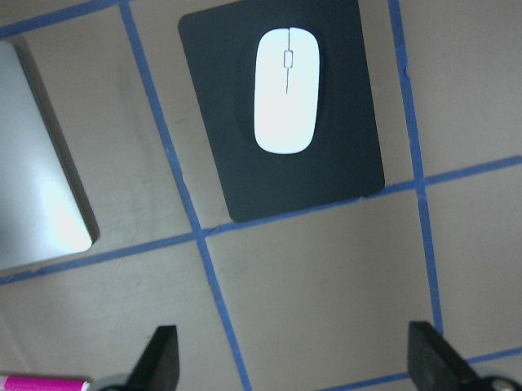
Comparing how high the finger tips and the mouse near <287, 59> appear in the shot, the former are lower.
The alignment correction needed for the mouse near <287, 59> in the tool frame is 1.0 cm to the right and 15.9 cm up.
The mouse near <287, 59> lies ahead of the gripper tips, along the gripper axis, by 19.7 cm.
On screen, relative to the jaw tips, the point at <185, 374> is lower.
